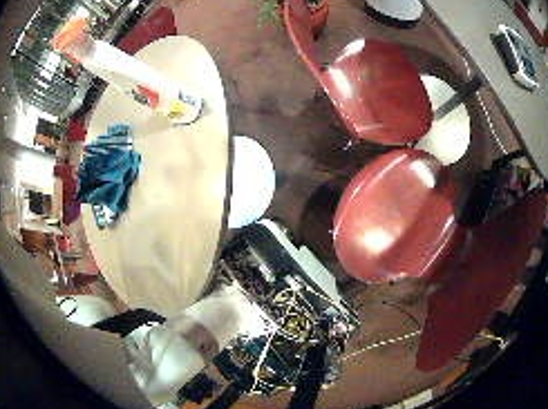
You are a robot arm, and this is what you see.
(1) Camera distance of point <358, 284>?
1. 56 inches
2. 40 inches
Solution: 2
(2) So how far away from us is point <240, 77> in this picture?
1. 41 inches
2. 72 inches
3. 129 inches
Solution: 1
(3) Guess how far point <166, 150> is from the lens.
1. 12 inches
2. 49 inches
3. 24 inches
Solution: 1
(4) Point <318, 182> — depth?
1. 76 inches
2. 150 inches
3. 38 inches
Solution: 3
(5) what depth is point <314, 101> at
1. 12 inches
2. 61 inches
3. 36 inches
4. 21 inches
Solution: 3
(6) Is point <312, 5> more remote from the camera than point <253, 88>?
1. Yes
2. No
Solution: 2
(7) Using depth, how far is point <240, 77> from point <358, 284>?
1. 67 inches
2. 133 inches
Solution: 1
